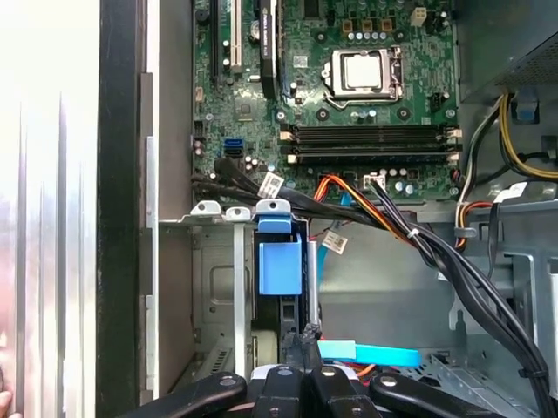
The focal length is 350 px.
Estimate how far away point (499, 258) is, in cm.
32.0
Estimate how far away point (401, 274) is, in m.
0.327
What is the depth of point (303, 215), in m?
0.256
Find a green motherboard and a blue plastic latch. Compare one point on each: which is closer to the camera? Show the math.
Green motherboard: at (235, 111), depth: about 31.8 cm
Blue plastic latch: at (280, 257), depth: about 17.2 cm
Comparison: 17.2 < 31.8
Closer to the camera: blue plastic latch
